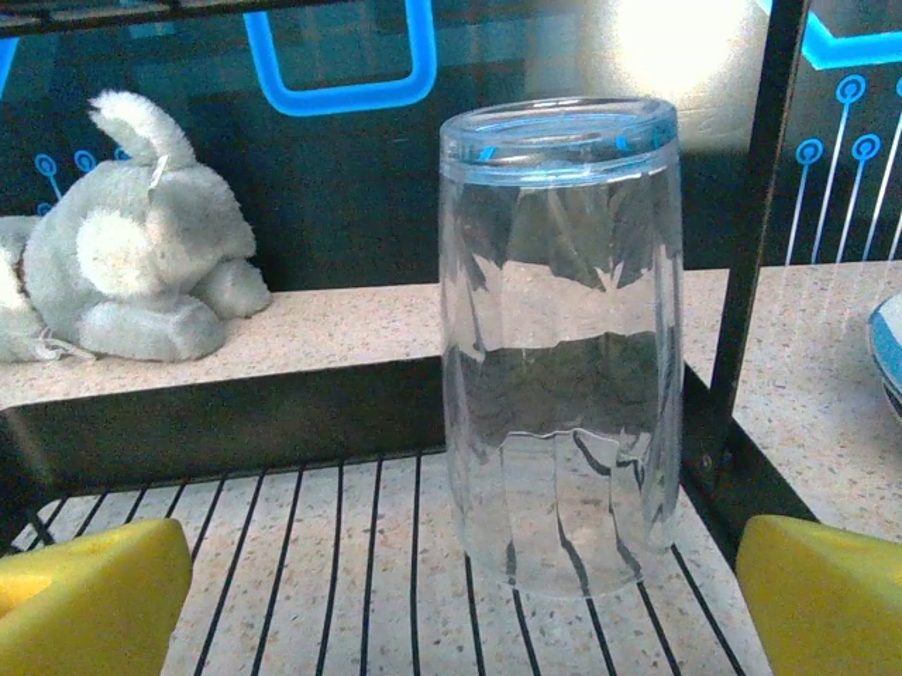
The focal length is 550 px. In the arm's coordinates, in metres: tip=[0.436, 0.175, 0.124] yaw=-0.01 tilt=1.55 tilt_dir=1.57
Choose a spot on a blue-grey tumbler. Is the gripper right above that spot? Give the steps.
Blue-grey tumbler: pixel (564, 338)
Where the gripper would land: below the picture
Gap right in the picture ~ 0.028 m
Gap up in the picture ~ 0.064 m
Picture right, in the arm's axes = (cos(yaw), sin(yaw)) = (cos(-0.01), sin(-0.01)) = (1.000, -0.010)
Picture up, in the arm's axes = (-sin(yaw), cos(yaw)) = (0.010, 1.000)
Move = gap right * picture right + gap up * picture up = 0.028 * (1.000, -0.010) + 0.064 * (0.010, 1.000) = (0.029, 0.064) m
Goal = tip + move = (0.436, 0.175) + (0.029, 0.064) = (0.465, 0.239) m
Distance to move = sqrt(0.029**2 + 0.064**2) = 0.070 m
Lined up (within 0.02 m)? 0.070 >= 0.02, so no
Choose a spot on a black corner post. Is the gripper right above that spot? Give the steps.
Black corner post: pixel (754, 240)
Where the gripper would land: below the picture
Gap right in the picture ~ 0.080 m
Gap up in the picture ~ 0.075 m
Picture right, in the arm's axes = (cos(yaw), sin(yaw)) = (cos(-0.01), sin(-0.01)) = (1.000, -0.010)
Picture up, in the arm's axes = (-sin(yaw), cos(yaw)) = (0.010, 1.000)
Move = gap right * picture right + gap up * picture up = 0.080 * (1.000, -0.010) + 0.075 * (0.010, 1.000) = (0.081, 0.074) m
Goal = tip + move = (0.436, 0.175) + (0.081, 0.074) = (0.517, 0.249) m
Distance to move = sqrt(0.081**2 + 0.074**2) = 0.110 m
Lined up (within 0.02 m)? 0.110 >= 0.02, so no
